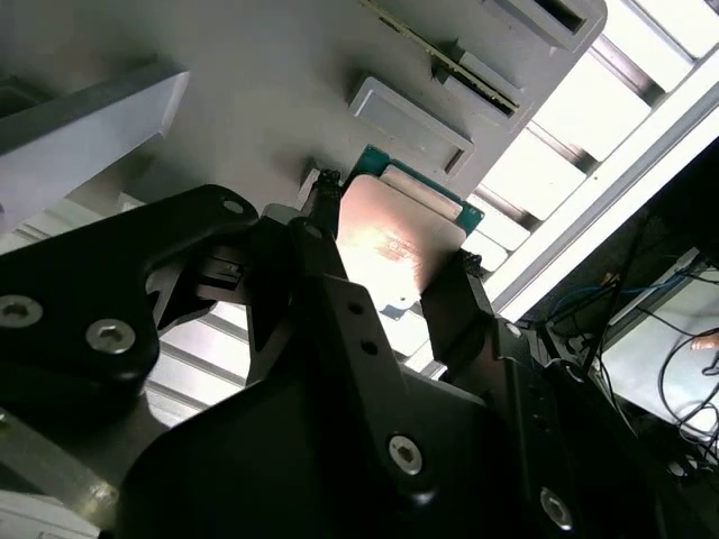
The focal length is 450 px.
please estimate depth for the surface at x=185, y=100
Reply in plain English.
Its depth is about 7.9in.
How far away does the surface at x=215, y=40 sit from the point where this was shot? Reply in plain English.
Around 7.4in.
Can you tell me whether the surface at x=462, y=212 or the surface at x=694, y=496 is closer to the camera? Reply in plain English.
That would be the surface at x=462, y=212.
